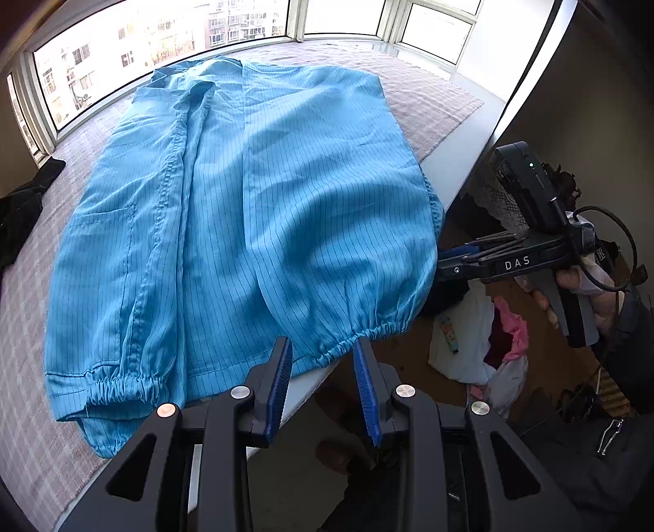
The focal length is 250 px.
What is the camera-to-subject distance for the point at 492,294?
2.371ft

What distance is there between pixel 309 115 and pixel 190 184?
18.4 cm

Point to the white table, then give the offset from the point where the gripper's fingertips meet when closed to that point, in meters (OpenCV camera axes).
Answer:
[457,172], offset (0.196, -0.185, 0.178)

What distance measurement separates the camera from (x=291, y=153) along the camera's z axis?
0.789ft

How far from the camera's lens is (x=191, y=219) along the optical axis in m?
0.195

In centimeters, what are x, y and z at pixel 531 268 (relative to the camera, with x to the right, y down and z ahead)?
(17.4, -0.6, 15.7)

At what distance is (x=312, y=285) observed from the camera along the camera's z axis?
7.05 inches

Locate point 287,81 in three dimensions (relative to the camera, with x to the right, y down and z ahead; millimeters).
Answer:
(-72, -375, 376)

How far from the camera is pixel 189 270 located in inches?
6.85

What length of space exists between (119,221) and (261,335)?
18.1 centimetres

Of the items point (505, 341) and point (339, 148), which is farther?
point (505, 341)

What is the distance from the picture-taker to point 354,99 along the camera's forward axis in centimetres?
31.8

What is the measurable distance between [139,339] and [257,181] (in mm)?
162

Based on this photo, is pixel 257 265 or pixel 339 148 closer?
pixel 257 265

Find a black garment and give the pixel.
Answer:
(20, 204)

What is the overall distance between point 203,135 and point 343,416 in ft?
2.239

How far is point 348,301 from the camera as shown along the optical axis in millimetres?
180

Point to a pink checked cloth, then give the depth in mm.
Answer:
(425, 98), 446 mm

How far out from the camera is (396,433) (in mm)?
62

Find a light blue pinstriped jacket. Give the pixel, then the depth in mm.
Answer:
(254, 228), 183 mm
